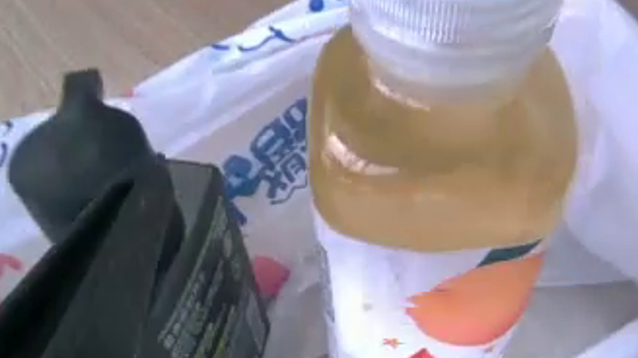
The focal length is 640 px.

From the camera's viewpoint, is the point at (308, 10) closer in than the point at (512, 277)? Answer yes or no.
no
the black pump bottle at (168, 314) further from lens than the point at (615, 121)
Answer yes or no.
no
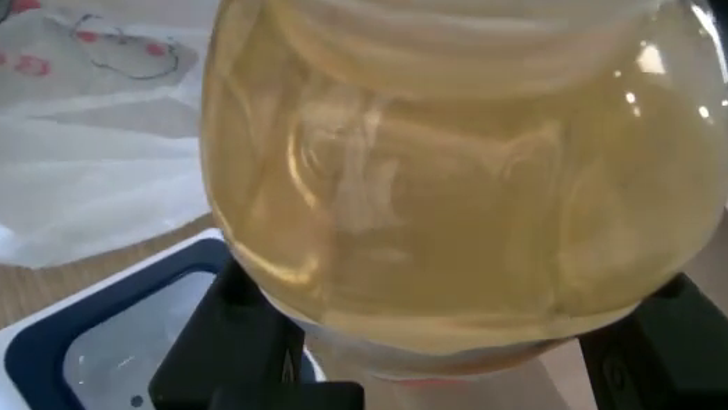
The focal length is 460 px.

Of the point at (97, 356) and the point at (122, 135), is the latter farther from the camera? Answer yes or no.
yes
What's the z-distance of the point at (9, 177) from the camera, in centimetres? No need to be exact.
~23 cm
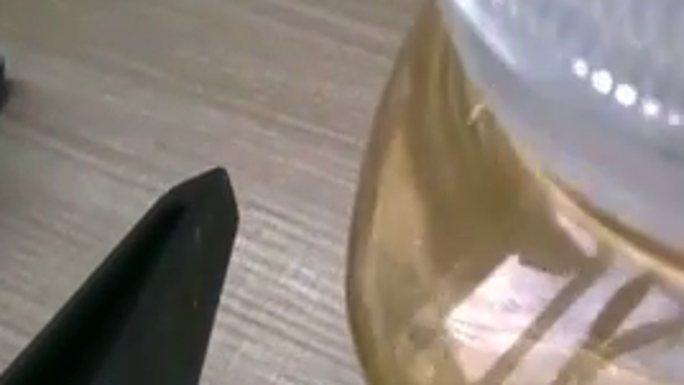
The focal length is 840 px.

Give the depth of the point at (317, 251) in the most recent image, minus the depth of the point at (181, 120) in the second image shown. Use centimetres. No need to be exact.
-10 cm
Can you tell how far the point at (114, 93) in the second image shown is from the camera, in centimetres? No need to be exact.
~31 cm
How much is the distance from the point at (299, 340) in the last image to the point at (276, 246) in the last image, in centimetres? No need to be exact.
~3 cm
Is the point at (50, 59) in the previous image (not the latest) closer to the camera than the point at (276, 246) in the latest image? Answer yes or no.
no
